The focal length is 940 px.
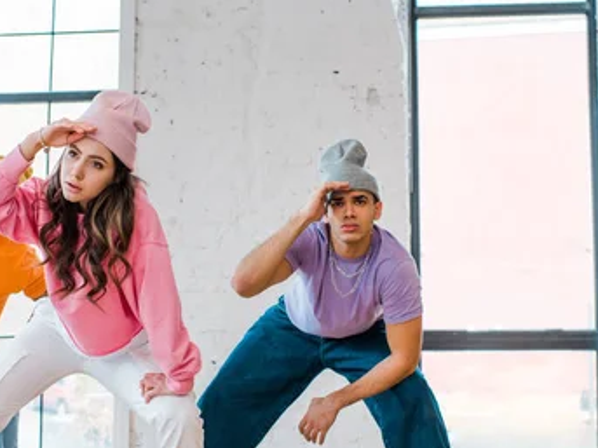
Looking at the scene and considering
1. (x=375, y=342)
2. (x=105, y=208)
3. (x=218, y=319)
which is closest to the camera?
(x=105, y=208)

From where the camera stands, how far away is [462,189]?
5178mm

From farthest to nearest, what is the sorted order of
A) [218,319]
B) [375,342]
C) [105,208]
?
[218,319] > [375,342] > [105,208]

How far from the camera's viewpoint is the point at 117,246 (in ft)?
7.73

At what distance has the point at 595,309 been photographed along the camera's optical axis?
5.03 m

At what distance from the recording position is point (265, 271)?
270 cm

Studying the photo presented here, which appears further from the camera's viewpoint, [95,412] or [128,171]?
[95,412]

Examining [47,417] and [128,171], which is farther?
[47,417]

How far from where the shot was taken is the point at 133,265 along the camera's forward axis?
2.35 metres

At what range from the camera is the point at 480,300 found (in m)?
5.08

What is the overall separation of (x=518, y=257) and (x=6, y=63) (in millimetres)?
3125

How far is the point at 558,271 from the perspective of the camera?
16.7ft

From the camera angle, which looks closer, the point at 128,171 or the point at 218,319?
the point at 128,171

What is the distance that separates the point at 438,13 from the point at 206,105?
1391 mm

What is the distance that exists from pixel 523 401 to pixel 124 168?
3200 mm

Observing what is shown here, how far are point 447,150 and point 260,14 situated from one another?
1253 millimetres

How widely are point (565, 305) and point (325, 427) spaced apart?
9.65 ft

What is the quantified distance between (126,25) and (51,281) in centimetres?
293

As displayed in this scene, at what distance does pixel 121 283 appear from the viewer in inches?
92.3

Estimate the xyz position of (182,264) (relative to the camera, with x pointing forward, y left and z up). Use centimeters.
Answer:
(486, 61, -21)

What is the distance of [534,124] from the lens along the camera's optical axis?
17.1 feet

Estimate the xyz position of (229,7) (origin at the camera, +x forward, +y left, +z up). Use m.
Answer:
(5.07, 0.38, 1.16)

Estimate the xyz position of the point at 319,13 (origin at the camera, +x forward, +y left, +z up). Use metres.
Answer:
(5.05, -0.11, 1.12)
